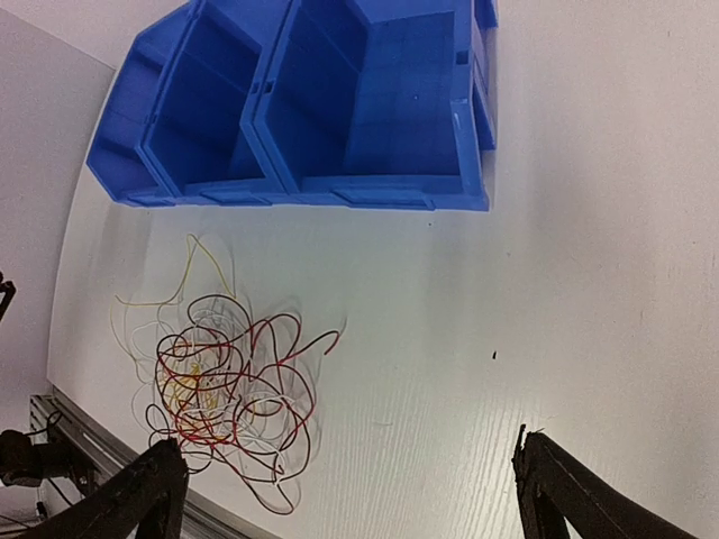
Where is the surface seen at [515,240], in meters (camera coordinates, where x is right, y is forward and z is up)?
(0.121, 0.269, 0.022)

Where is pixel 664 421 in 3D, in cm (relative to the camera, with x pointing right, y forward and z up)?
(22.0, 19.5, -10.6)

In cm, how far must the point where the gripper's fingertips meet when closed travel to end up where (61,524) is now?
7.2

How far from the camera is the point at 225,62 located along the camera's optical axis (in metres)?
0.38

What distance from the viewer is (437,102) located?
313 mm

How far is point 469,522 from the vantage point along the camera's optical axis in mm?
245

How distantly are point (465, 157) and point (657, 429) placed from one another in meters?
0.23

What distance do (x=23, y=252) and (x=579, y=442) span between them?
0.89 m

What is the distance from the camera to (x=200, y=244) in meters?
0.42

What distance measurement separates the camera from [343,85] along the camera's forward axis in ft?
1.09

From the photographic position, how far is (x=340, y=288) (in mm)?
329

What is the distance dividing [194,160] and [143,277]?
19.4 cm

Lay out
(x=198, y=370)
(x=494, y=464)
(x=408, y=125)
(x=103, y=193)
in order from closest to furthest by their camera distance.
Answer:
(x=494, y=464)
(x=408, y=125)
(x=198, y=370)
(x=103, y=193)

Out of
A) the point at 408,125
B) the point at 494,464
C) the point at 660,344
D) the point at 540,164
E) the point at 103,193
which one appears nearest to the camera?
the point at 660,344

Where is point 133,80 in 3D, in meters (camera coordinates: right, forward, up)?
(-0.297, 0.424, 0.259)

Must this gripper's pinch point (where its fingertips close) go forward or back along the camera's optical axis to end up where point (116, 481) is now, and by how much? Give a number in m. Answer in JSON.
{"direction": "back", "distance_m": 0.026}

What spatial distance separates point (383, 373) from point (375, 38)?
330mm

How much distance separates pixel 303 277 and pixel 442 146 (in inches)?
6.59

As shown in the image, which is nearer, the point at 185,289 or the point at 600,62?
the point at 600,62

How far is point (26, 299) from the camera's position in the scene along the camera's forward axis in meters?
0.59

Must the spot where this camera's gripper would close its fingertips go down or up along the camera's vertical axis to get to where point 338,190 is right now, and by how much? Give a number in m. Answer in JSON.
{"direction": "up", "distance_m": 0.111}

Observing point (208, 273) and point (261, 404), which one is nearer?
point (261, 404)

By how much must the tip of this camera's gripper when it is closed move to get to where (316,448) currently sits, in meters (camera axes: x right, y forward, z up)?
(-0.030, 0.220, -0.104)

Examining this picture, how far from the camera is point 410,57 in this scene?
13.11 inches

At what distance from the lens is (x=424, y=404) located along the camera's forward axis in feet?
0.92

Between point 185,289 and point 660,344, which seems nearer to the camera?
point 660,344

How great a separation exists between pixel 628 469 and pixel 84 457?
711 millimetres
